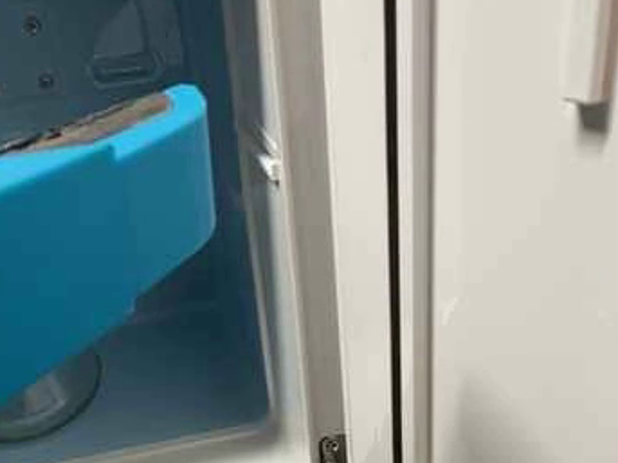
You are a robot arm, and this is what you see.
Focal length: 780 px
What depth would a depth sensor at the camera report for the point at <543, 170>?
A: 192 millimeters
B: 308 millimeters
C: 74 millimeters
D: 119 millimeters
A: 192 millimeters
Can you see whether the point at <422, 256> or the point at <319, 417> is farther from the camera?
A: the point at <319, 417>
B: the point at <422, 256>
A: the point at <319, 417>
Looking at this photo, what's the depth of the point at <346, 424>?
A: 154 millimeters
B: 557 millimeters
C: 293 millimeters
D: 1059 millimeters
C: 293 millimeters
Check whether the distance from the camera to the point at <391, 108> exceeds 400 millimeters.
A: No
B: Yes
A: No
